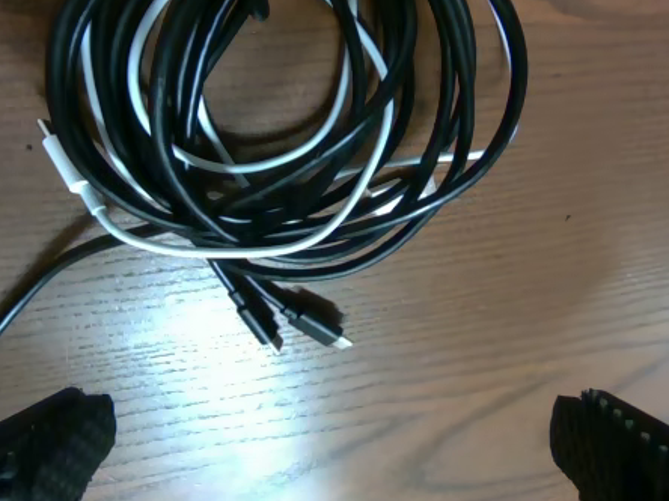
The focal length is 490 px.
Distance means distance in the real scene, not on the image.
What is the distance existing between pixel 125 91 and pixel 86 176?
0.03 metres

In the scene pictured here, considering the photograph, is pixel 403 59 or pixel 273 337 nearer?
pixel 403 59

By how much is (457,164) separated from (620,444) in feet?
0.31

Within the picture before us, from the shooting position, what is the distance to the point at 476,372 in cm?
24.8

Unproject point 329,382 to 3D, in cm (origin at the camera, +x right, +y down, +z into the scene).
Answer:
(-0.2, 6.0, 22.1)

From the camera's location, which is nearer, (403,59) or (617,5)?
(403,59)

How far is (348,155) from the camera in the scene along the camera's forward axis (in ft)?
0.53

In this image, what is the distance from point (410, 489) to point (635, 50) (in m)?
0.24

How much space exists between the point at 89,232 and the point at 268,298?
67 mm

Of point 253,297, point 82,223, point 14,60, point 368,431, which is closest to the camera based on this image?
point 14,60

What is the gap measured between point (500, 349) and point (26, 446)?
21.7cm

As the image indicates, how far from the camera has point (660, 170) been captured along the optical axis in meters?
0.23

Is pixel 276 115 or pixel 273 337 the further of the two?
pixel 273 337

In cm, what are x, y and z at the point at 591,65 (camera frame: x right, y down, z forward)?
(10.6, -7.6, 19.9)

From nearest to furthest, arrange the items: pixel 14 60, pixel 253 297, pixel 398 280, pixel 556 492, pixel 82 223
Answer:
pixel 14 60 < pixel 82 223 < pixel 253 297 < pixel 398 280 < pixel 556 492

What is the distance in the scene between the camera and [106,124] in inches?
5.47

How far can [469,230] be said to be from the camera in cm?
21.3

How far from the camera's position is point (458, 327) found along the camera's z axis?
0.762 ft

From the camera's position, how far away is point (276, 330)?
19.5 centimetres

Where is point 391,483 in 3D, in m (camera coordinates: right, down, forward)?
(0.030, 0.124, 0.261)

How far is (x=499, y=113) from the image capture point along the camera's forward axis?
0.20m

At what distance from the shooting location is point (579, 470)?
97 mm

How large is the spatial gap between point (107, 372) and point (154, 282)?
0.136 ft
